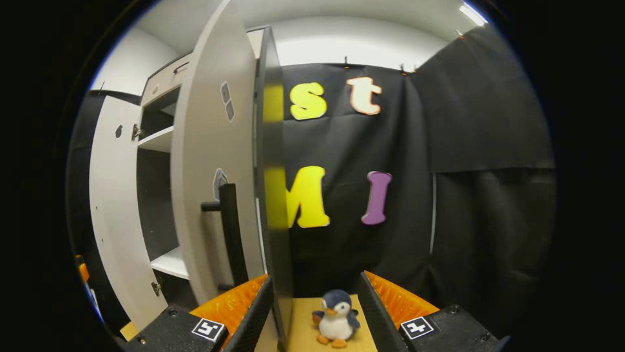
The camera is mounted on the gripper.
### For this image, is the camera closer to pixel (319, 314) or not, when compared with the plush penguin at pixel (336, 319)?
No

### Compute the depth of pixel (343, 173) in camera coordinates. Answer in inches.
35.1 inches

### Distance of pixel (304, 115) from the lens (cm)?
90.1 centimeters

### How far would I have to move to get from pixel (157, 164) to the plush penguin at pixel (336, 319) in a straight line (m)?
0.905 meters

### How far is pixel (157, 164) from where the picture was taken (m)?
0.575 meters

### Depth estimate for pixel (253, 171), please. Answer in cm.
37.6 centimeters

